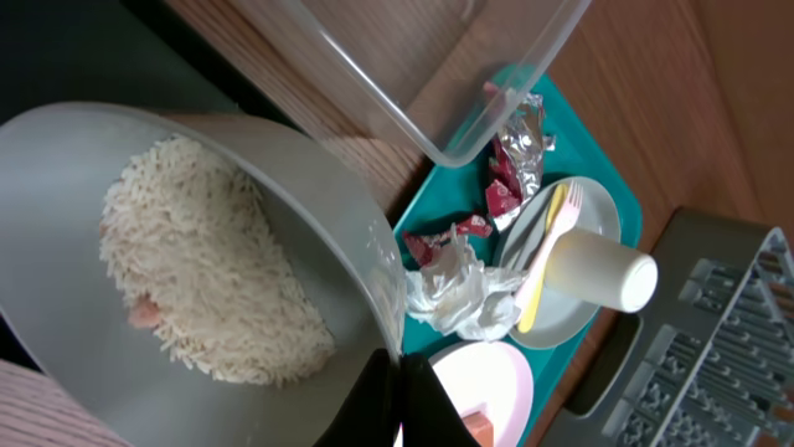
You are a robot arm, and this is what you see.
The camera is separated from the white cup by 0.378m.
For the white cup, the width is 0.063m.
